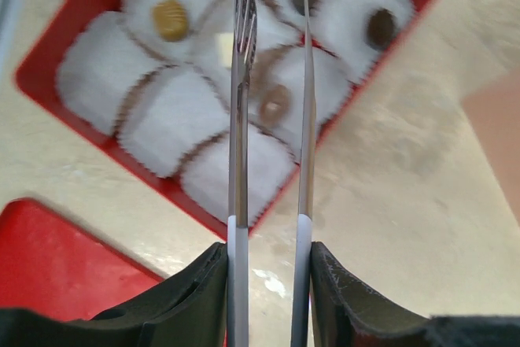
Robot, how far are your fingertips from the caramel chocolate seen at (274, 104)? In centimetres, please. 16.9 centimetres.
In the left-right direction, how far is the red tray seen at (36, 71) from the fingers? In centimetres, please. Left by 17.3 centimetres.
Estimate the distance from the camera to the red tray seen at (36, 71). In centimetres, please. 24.0 centimetres.
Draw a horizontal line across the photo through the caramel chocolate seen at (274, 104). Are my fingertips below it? Yes.
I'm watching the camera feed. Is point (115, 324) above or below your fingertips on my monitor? Below.
